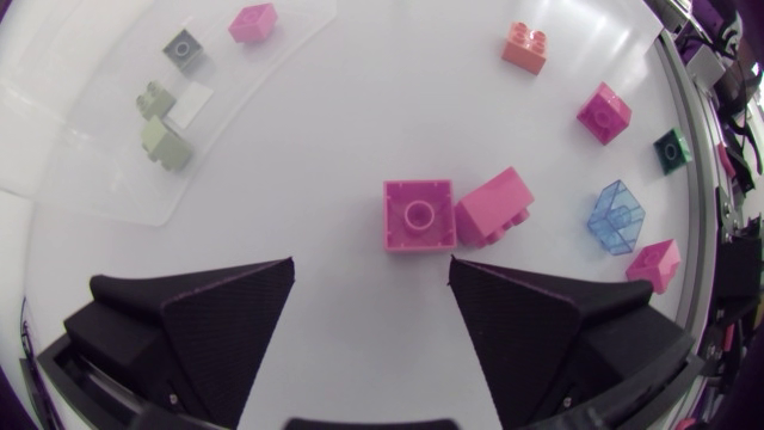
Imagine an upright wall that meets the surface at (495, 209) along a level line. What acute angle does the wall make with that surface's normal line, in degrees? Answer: 1°
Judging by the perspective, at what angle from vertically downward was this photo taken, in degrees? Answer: 14°
